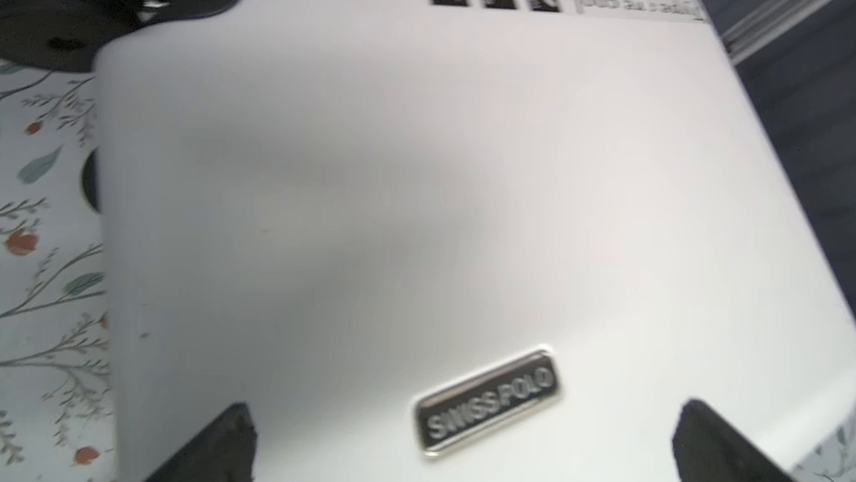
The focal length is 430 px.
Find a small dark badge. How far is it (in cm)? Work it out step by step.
Pixel: (457, 412)
Opposite edges: (417, 432), (554, 368)
Apparent span = sqrt((554 - 417)**2 + (432 - 368)**2) = 151 px
Actual span ~ 5.4 cm
Distance = focal length * actual span / apparent span = 430 * 5.4 / 151 = 15.4 cm
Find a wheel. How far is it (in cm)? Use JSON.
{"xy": [37, 23], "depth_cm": 16.5}
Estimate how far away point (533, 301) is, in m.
0.166
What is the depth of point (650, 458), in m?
0.162
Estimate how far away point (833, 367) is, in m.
0.220
